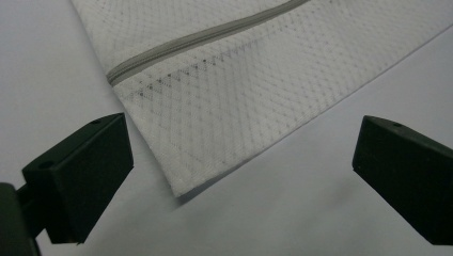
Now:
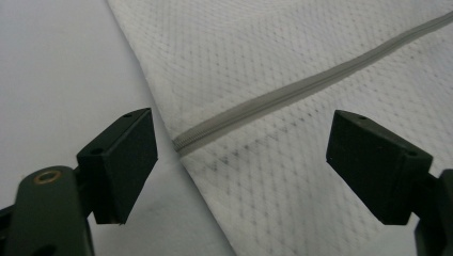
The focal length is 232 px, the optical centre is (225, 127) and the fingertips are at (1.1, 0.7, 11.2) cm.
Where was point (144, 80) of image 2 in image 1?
[84, 30]
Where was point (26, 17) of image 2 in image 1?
out of view
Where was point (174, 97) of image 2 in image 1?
[109, 41]
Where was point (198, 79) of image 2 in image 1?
[133, 28]
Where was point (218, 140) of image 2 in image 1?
[144, 70]
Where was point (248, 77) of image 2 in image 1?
[176, 22]
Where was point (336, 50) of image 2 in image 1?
[261, 0]
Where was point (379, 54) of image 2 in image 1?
[302, 1]
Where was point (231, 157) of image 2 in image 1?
[155, 83]
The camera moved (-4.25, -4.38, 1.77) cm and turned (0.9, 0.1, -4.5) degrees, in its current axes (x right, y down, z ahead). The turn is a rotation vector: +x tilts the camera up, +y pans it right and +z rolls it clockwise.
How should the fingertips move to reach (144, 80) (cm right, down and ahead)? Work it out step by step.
Match in image 1: (84, 30)
Lens distortion: small
With the camera's turn undone = (84, 30) rotated by (-0.9, -0.1, 4.5) degrees = (92, 23)
Parallax in y = 23 − 80 = -57 px
Pixels from centre = 23 − 127 = -104 px
Depth = (focal length × move down − pixels from centre × move ahead) / parallax = (232 × (-4.38) − (-104) × 1.77) / (-57) = (-1016.16 − (-184.08)) / (-57) = -832.08 / (-57) = 14.6 cm
Right of the camera = (x − centre x) × depth / focal length = (144 − 225) × 14.6 / 232 = -5.1 cm
Down from the camera = (y − centre y) × depth / focal length = (80 − 127) × 14.6 / 232 = -3.0 cm
From the fingertips = (right, down, depth) − fingertips = (-5.1, -3.0, 14.6) − (1.1, 0.7, 11.2) = (-6.2, -3.7, 3.4) cm
Between the fingers? no
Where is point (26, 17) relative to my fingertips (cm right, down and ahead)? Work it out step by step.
Match in image 1: out of view, so can't triangulate
Depth by eye ≈ 17.1 cm
Right of the camera ≈ -14.8 cm
Down from the camera ≈ -8.2 cm
From the fingertips = (right, down, depth) − fingertips = (-14.8, -8.2, 17.1) − (1.1, 0.7, 11.2) = (-15.9, -8.9, 5.9) cm
Between the fingers? no
